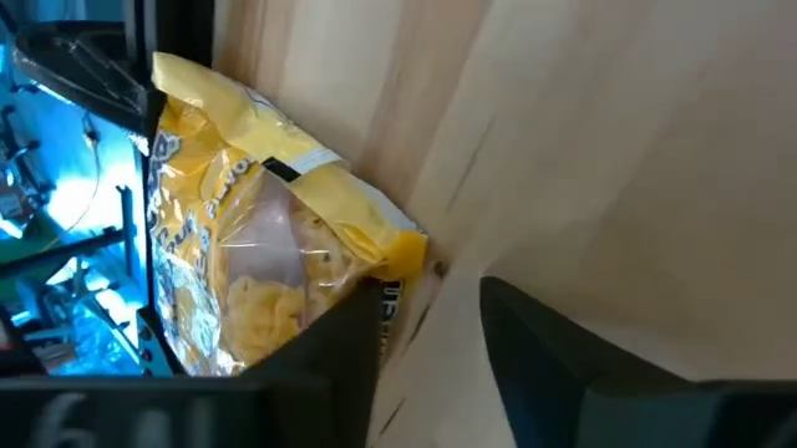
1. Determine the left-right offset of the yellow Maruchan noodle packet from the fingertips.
left by 4.5 cm
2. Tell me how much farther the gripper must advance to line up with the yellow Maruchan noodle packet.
0.8 cm
